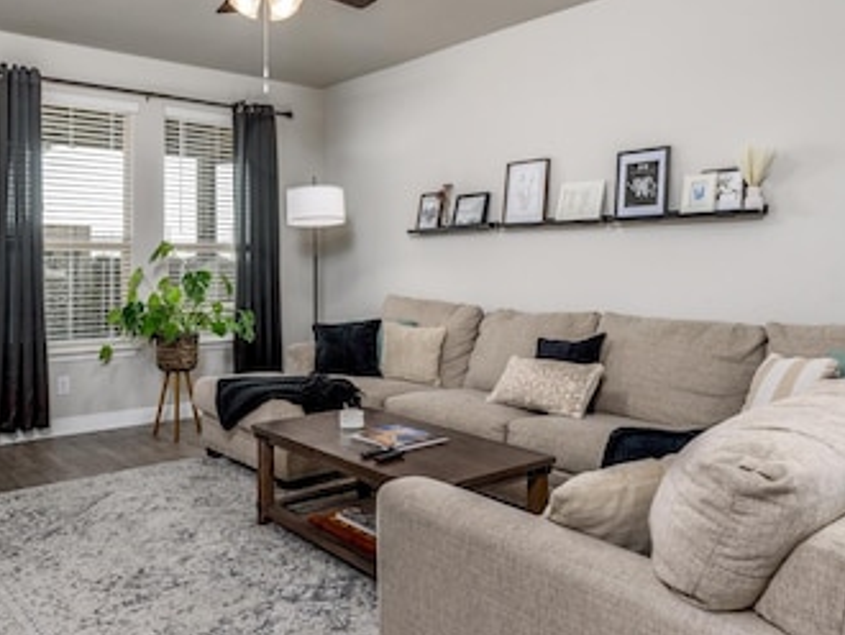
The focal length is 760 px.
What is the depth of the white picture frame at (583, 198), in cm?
428.1
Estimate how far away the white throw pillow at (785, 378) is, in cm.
287.9
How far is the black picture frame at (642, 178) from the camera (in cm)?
398.6
